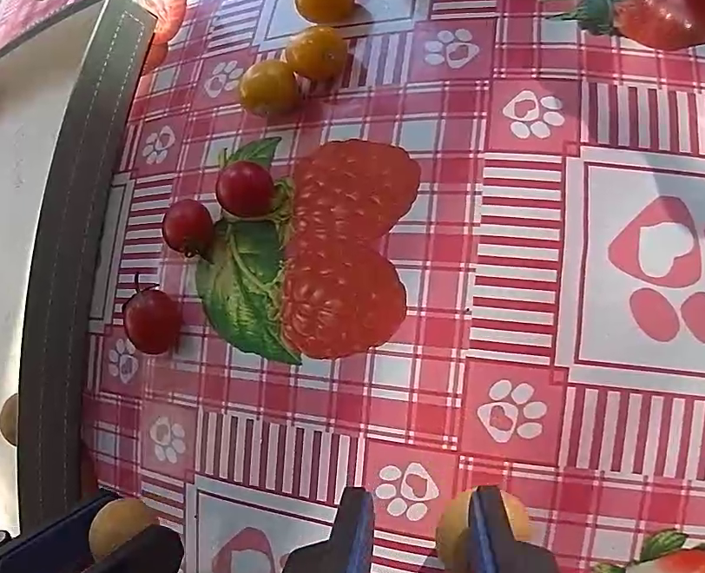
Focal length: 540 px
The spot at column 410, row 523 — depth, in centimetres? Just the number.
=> 15.3
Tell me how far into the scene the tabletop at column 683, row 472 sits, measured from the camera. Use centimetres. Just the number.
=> 12.4
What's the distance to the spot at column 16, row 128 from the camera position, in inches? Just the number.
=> 11.0
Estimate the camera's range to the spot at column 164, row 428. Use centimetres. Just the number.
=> 19.7
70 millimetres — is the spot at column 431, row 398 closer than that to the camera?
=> No.
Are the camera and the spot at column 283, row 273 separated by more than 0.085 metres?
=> Yes.
